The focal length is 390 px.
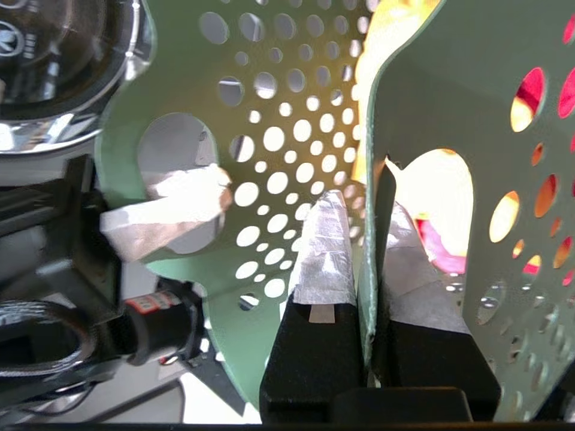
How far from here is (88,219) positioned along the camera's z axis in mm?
238

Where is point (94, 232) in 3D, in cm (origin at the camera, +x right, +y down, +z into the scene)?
(-11.2, 1.0, 23.7)

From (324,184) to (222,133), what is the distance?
92mm

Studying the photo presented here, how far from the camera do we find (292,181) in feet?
0.936

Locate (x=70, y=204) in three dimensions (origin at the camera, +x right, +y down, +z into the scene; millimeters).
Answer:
(-129, -7, 243)

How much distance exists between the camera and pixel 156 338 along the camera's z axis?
1.534 ft

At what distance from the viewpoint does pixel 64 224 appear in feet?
0.775

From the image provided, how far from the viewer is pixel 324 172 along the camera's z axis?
29.9cm

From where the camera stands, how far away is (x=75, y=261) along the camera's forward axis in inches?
8.86

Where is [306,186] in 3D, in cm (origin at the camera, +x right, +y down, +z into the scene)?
(1.5, -2.2, 29.0)

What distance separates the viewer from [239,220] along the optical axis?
0.279 meters

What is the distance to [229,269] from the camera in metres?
0.288

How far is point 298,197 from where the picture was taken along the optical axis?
289 millimetres
